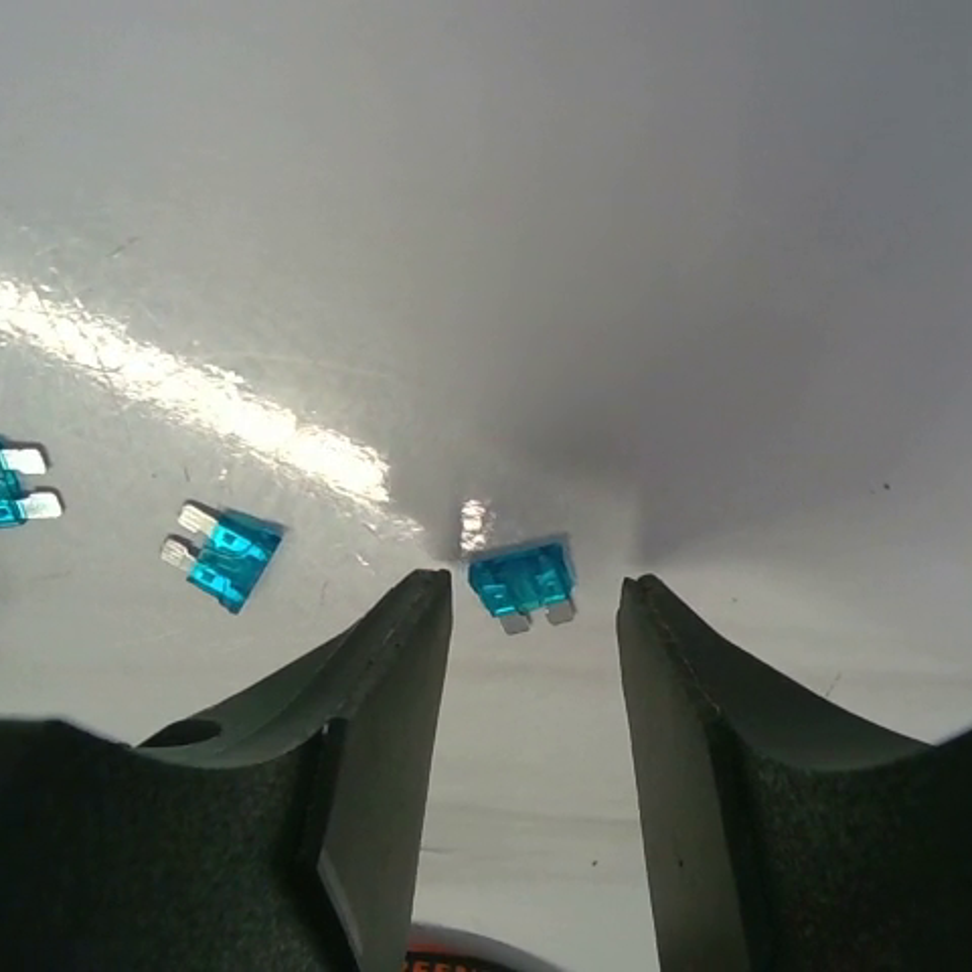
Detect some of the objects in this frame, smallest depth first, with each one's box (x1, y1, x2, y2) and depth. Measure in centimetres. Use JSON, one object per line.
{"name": "blue blade fuse", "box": [160, 502, 281, 614], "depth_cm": 15.0}
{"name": "blue blade fuse", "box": [468, 541, 575, 634], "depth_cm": 15.4}

